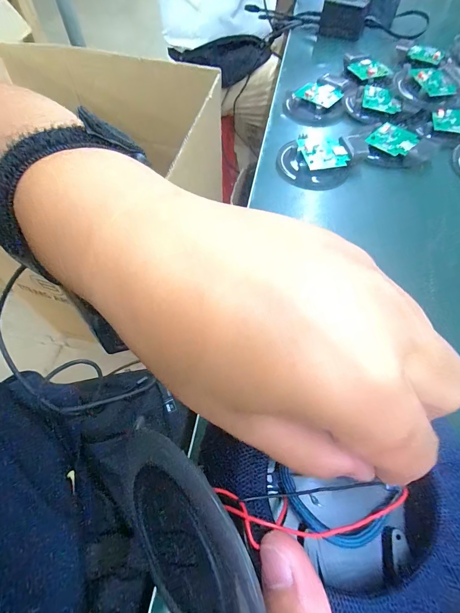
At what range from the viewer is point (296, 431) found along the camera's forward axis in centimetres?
11.1

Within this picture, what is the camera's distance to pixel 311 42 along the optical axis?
607mm

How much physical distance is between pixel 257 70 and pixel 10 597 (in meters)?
1.162

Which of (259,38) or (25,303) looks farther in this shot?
(25,303)

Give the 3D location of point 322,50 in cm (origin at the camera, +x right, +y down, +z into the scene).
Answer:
(18.3, -50.7, 60.0)

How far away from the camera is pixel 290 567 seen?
3.93 inches

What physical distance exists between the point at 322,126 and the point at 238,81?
65.5cm

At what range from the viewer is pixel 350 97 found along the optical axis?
1.467 feet

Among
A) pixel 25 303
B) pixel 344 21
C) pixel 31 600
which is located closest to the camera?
pixel 31 600

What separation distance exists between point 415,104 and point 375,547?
0.529 meters

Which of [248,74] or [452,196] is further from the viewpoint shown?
[248,74]

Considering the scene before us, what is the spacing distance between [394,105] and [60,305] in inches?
42.09

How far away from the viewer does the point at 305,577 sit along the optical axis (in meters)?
0.098

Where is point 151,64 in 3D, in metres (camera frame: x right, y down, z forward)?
(-0.166, -0.510, 0.639)

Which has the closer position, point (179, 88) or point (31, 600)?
point (31, 600)

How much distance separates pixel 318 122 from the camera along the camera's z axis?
445 mm

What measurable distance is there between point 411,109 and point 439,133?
5.8 centimetres

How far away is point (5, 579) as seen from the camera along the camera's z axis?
10.25 inches

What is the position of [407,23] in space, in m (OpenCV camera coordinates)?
(0.358, -0.571, 0.612)

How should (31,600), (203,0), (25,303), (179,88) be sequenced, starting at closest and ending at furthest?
(31,600) < (179,88) < (203,0) < (25,303)

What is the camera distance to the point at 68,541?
0.291 metres

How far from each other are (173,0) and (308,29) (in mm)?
478

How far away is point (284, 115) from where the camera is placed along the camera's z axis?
0.459 meters
